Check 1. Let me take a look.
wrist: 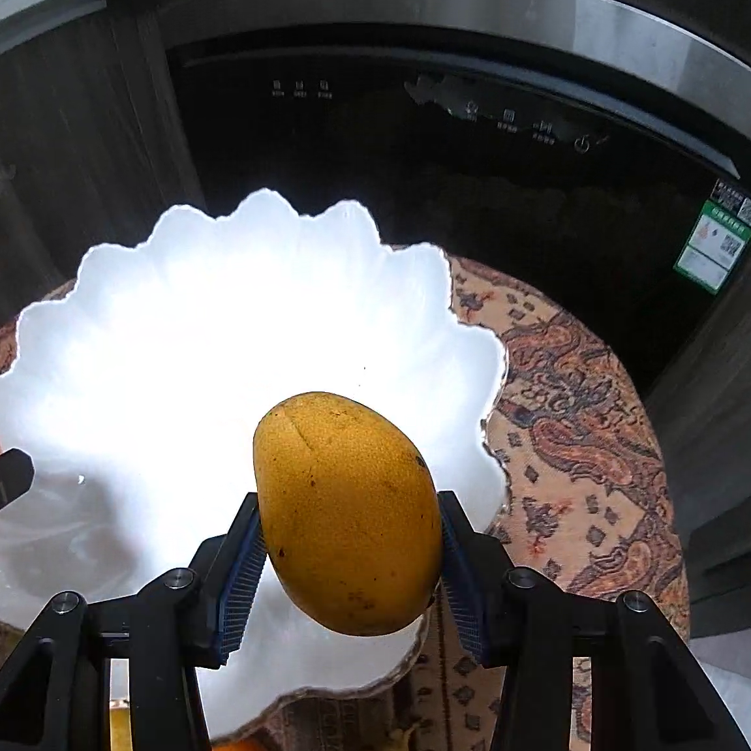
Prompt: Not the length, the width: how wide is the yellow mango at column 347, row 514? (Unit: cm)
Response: The yellow mango at column 347, row 514 is approximately 4.6 cm in width.

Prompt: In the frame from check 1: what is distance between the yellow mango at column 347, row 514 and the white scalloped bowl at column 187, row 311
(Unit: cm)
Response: The white scalloped bowl at column 187, row 311 lies at a distance from the yellow mango at column 347, row 514 of about 20.2 cm.

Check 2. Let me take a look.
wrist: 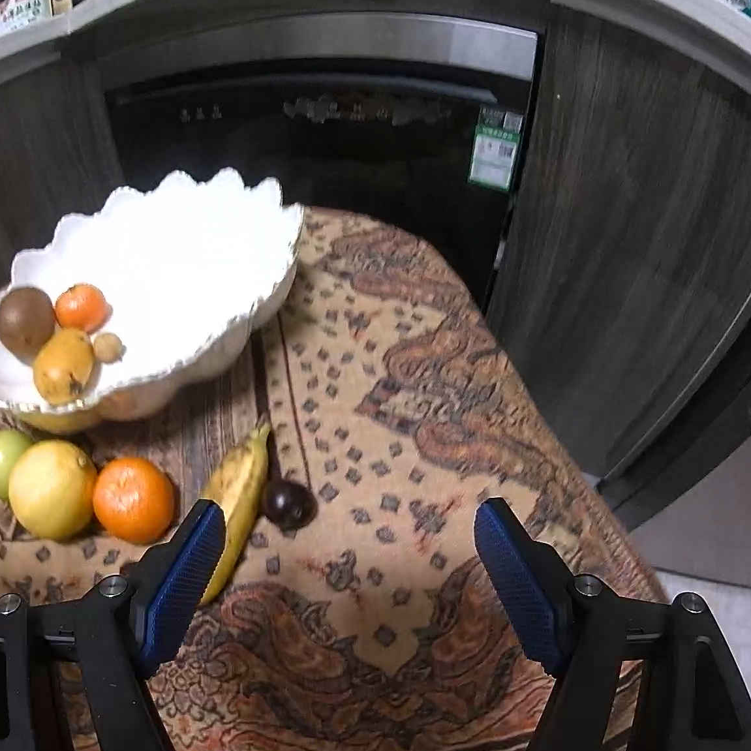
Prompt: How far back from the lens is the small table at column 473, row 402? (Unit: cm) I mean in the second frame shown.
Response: The range from the camera to the small table at column 473, row 402 is 24.4 cm.

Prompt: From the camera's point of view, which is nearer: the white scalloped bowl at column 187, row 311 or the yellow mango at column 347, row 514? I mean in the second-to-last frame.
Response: The nearer to the camera, of the white scalloped bowl at column 187, row 311 and the yellow mango at column 347, row 514, is the yellow mango.

